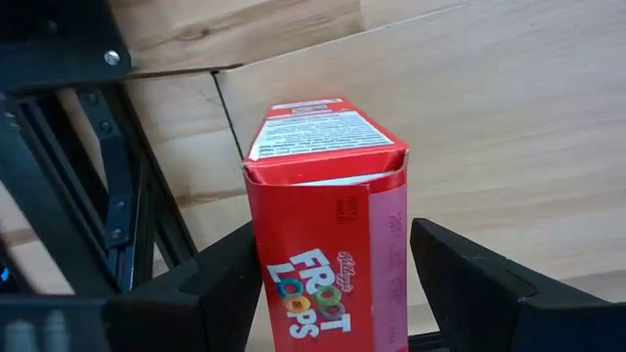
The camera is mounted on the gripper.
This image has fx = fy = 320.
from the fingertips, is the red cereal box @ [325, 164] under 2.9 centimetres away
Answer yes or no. No.
